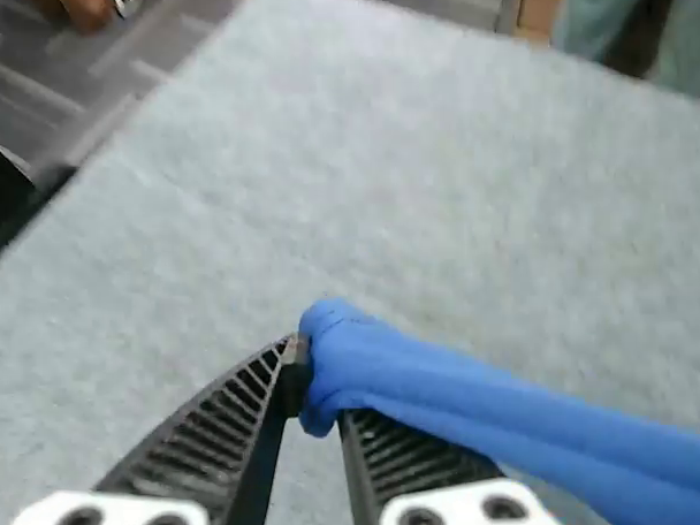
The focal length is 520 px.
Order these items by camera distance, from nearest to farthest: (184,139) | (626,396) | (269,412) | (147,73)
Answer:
(269,412) < (626,396) < (184,139) < (147,73)

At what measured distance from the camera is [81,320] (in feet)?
1.435

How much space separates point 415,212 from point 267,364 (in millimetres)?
345

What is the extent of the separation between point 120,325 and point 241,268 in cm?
10.9

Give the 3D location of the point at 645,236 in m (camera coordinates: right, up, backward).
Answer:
(0.231, 0.020, -0.420)

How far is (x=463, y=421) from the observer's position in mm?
98

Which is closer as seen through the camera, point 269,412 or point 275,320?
point 269,412

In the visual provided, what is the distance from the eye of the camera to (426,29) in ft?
1.858

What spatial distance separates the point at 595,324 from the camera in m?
0.390

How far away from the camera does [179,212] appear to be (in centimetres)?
48.2

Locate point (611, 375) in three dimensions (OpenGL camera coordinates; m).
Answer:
(0.181, -0.078, -0.371)

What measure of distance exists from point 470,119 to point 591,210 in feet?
0.457

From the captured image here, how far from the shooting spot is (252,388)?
11.2 centimetres

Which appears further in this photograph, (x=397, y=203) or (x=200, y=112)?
(x=200, y=112)

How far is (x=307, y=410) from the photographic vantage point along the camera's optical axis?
0.395ft

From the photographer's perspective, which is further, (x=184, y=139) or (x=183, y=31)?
(x=183, y=31)

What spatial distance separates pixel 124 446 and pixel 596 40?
3.357 feet

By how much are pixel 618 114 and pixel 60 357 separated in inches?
20.72

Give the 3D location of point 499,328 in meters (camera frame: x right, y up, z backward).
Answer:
(0.111, -0.049, -0.396)

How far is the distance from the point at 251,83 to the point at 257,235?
7.67 inches

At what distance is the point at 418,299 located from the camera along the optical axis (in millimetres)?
414

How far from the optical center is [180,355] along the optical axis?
16.23 inches

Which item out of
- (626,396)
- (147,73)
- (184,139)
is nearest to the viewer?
(626,396)
